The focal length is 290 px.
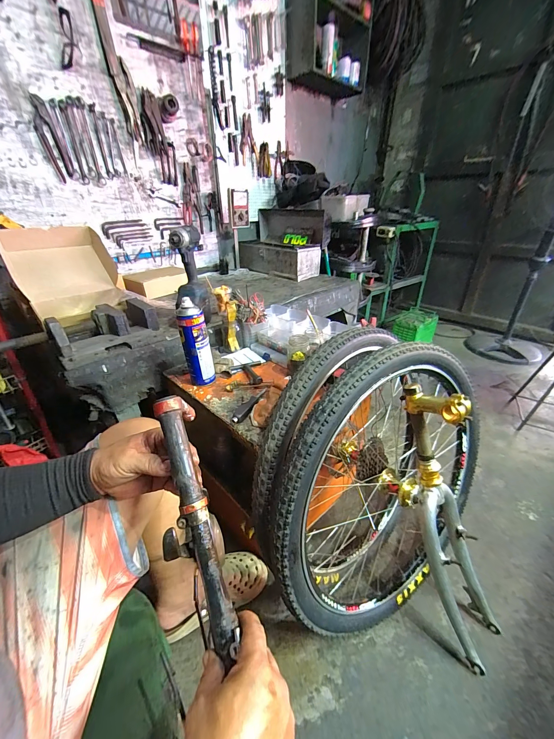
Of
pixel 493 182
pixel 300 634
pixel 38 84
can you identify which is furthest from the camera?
pixel 493 182

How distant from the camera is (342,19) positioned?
56.78 inches

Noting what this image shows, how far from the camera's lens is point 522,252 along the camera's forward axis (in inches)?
71.25

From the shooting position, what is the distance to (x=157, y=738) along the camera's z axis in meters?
0.363

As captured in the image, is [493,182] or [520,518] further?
[493,182]

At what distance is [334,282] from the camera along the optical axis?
56.86 inches

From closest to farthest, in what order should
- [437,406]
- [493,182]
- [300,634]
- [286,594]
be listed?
1. [286,594]
2. [437,406]
3. [300,634]
4. [493,182]

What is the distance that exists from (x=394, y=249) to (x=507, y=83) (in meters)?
1.049

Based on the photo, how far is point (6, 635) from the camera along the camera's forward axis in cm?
30.8

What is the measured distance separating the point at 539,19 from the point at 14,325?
9.529ft

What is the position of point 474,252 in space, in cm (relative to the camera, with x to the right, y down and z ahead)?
(141.1, -83.4, 204.5)

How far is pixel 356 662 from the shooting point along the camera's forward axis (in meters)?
0.641

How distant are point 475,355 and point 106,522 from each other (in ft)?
7.146

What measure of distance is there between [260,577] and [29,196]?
1448 millimetres

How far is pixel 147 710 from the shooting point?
380mm

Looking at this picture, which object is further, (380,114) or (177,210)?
(380,114)

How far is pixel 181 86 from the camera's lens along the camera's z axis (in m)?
1.176

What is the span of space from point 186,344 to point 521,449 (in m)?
1.387

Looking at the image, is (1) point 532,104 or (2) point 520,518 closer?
(2) point 520,518

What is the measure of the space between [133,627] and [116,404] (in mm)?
489

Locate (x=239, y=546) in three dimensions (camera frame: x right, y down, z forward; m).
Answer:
(-0.105, 0.493, 0.800)

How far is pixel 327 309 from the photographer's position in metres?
1.317

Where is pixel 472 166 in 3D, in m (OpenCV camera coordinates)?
(1.294, -1.344, 1.895)
